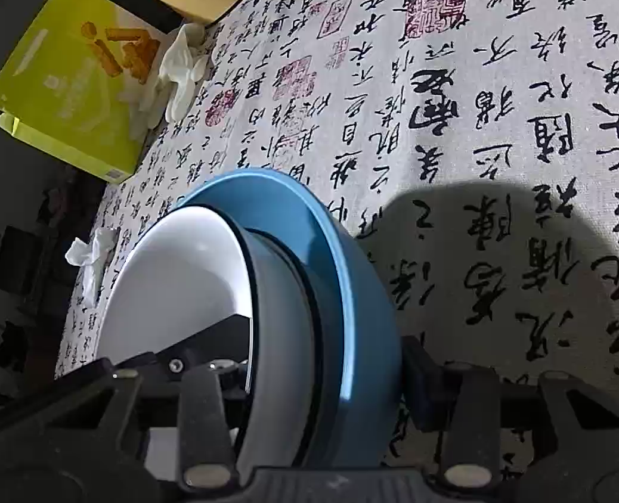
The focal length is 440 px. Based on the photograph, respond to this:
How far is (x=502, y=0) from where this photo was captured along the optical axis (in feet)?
0.673

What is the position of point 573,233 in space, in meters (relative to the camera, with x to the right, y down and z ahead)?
(0.100, -0.007, 0.147)

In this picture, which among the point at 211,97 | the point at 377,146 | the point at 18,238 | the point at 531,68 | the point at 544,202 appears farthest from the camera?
the point at 18,238

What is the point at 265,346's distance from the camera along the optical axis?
0.347 ft

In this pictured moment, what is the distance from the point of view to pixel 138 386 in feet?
0.286

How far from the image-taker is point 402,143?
0.711 feet

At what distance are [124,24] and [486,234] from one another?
1.753ft

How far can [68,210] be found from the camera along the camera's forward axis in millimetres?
1769

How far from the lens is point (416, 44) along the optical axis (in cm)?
23.6

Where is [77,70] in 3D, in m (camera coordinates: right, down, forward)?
(-0.275, -0.209, 0.439)

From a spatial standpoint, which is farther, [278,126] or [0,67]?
[0,67]

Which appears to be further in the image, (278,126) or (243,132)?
(243,132)

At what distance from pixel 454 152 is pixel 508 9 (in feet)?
0.314

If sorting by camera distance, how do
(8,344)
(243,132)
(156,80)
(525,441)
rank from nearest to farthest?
(525,441), (243,132), (156,80), (8,344)

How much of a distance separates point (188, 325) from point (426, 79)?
0.171m

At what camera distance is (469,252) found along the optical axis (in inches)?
6.93

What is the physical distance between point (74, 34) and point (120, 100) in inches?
4.30

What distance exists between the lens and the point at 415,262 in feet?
0.630

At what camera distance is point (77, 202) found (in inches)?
69.95

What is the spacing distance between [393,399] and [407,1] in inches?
10.02

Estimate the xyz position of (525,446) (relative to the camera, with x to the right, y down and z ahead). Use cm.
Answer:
(7.1, 6.6, 12.6)

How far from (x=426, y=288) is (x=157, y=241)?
0.370ft

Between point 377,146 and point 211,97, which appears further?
point 211,97
